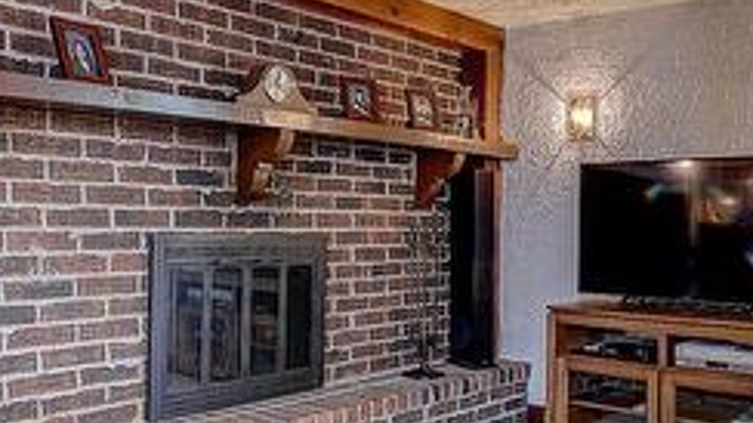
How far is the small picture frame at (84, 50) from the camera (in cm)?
300.3
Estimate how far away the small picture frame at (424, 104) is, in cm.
441.8
